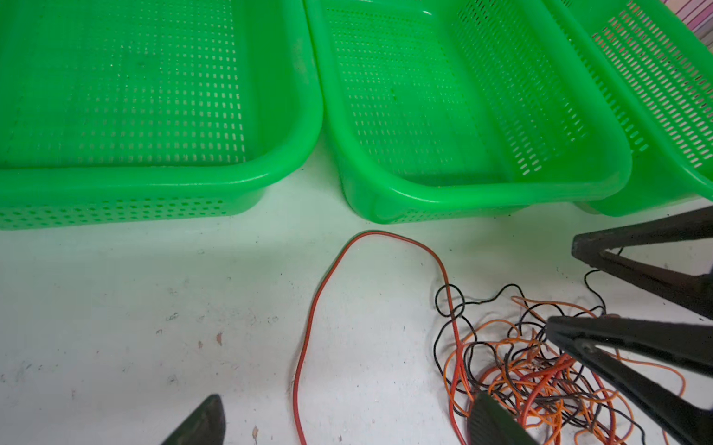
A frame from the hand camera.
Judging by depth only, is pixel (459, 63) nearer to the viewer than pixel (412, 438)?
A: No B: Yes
A
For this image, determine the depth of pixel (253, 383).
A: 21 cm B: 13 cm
A
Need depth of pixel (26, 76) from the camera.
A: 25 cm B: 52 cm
A
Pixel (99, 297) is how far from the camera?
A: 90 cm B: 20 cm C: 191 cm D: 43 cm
B
